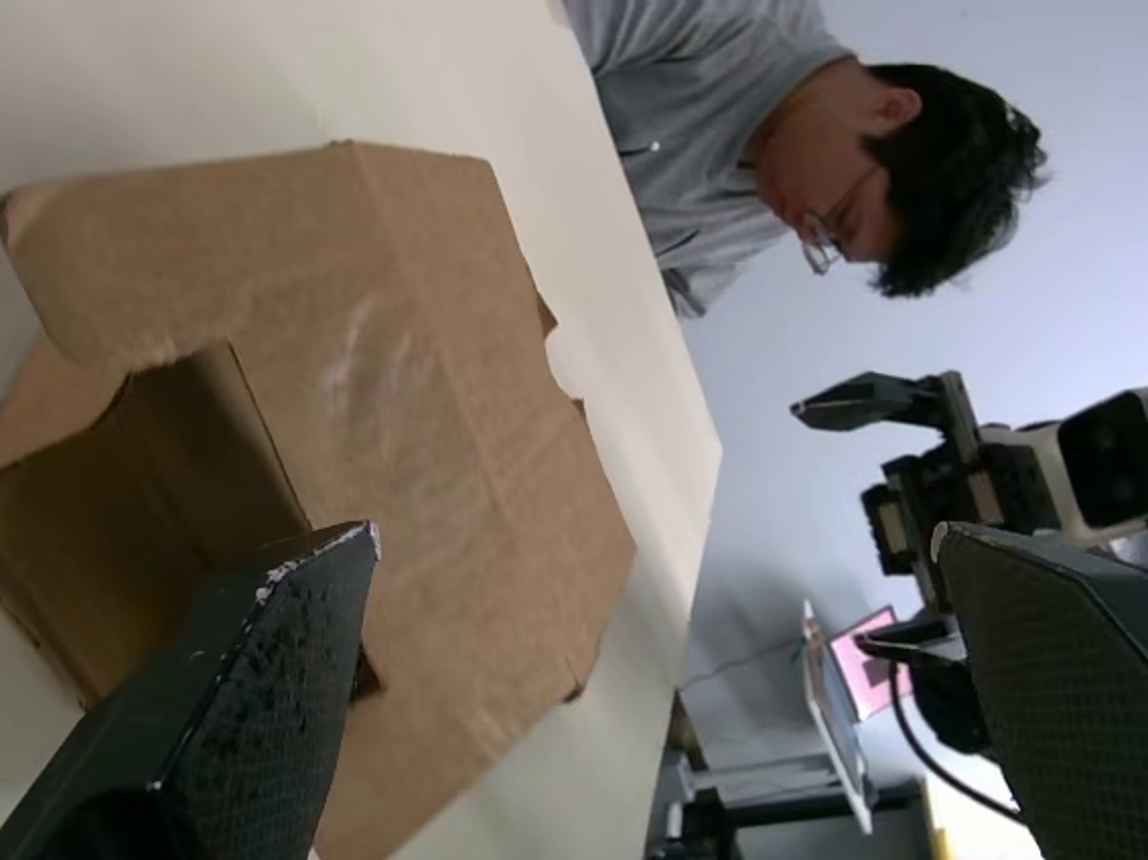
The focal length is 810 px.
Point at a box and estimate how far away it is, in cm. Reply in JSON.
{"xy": [295, 343], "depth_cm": 11.4}
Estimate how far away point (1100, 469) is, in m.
0.26
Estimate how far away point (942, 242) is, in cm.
87.3
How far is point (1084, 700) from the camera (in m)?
0.07
